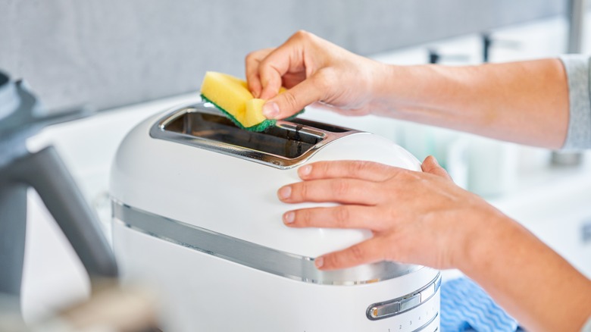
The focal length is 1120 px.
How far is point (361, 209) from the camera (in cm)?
83.9
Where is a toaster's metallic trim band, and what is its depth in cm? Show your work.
Location: (253, 252)
Endpoints: (114, 217), (421, 267)
Span in pixels = sqrt((421 - 114)^2 + (267 - 217)^2) = 311 px
Physical span: about 24.0 cm
Depth = focal length * physical span / span in pixels = 1120 * 24.0 / 311 = 86.4 cm
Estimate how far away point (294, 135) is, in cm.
94.6
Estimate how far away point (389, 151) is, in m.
0.889
